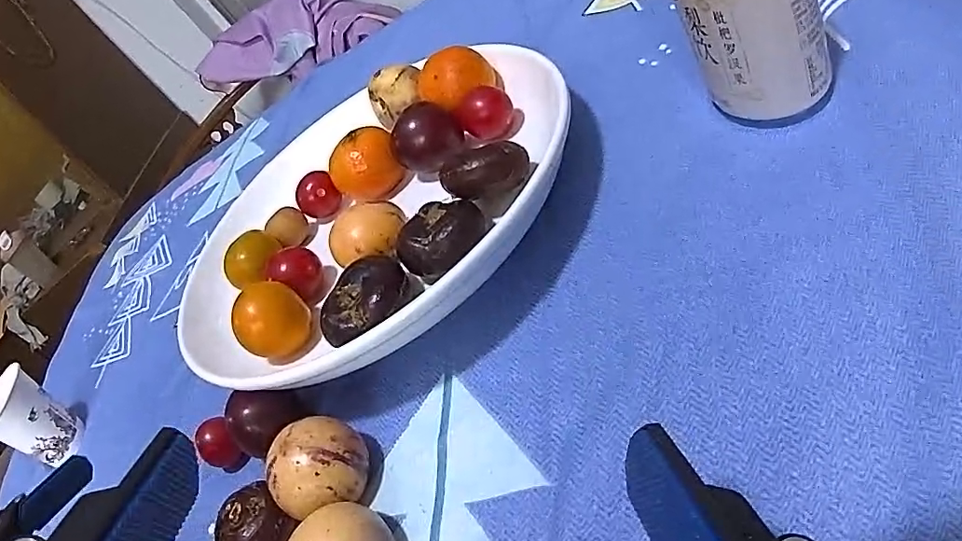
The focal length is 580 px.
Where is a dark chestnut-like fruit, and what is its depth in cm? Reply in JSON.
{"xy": [438, 234], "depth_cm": 24.1}
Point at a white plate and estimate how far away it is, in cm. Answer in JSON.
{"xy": [537, 87], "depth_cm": 29.1}
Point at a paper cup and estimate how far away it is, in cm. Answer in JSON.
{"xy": [19, 415], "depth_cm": 38.4}
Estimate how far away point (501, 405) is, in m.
0.214
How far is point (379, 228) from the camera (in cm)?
27.5
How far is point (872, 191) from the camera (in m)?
0.162
